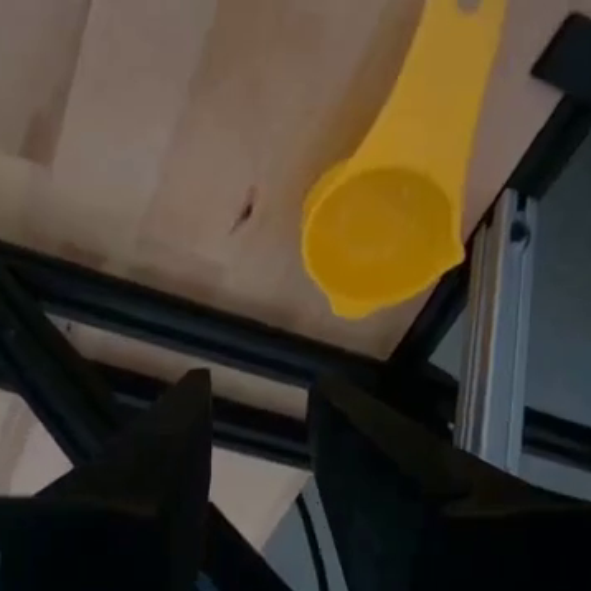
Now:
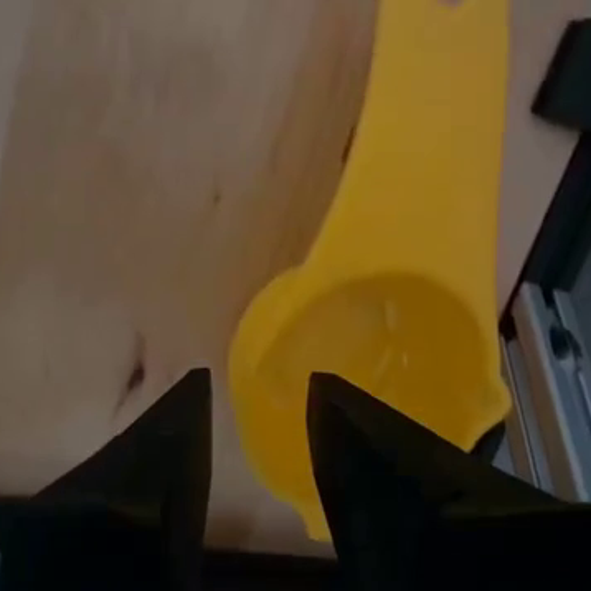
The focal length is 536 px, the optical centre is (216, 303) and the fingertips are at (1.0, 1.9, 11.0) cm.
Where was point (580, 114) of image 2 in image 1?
[564, 82]
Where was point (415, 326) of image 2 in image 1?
[415, 204]
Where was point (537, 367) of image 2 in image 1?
[496, 246]
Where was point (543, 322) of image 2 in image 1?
[510, 217]
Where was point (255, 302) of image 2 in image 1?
[324, 176]
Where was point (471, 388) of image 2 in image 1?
[441, 247]
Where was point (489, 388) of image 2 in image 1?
[451, 249]
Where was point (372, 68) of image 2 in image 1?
[413, 41]
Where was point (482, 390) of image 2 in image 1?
[447, 249]
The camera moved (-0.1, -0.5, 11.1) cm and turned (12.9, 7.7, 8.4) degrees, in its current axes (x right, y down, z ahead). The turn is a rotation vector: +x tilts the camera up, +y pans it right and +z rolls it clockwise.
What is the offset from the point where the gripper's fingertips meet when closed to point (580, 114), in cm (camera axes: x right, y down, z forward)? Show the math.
In image 1: (564, 82)
Lens distortion: small
With the camera's turn undone = (564, 82) rotated by (-12.9, -7.7, -8.4) degrees = (428, 186)
Disparity in x = 428 - 580 = -152 px
Pixels from centre = 428 - 216 = 212 px
Depth = (focal length * move right - pixels from centre * move ahead) / disparity = (536 * (-0.1) - 212 * 11.1) / (-152) = (-53.6 - 2353.2) / (-152) = -2406.8 / (-152) = 15.8 cm
Right of the camera: about 10.9 cm
Down from the camera: about -5.6 cm
From the fingertips = (right, down, depth) - fingertips = (10.9, -5.6, 15.8) - (1.0, 1.9, 11.0) = (9.9, -7.5, 4.8) cm
Is that point where the fingertips would close? no
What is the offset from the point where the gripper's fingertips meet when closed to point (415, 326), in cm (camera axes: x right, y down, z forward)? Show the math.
In image 1: (415, 204)
Lens distortion: small
With the camera's turn undone = (415, 204) rotated by (-12.9, -7.7, -8.4) degrees = (326, 306)
Disparity in x = 326 - 415 = -89 px
Pixels from centre = 326 - 216 = 110 px
Depth = (focal length * move right - pixels from centre * move ahead) / disparity = (536 * (-0.1) - 110 * 11.1) / (-89) = (-53.6 - 1221) / (-89) = -1274.6 / (-89) = 14.3 cm
Right of the camera = (x - centre x) * depth / focal length = (415 - 216) * 14.3 / 536 = 5.3 cm
Down from the camera = (y - centre y) * depth / focal length = (326 - 303) * 14.3 / 536 = 0.6 cm
From the fingertips = (right, down, depth) - fingertips = (5.3, 0.6, 14.3) - (1.0, 1.9, 11.0) = (4.3, -1.3, 3.3) cm
Is that point where the fingertips would close? no
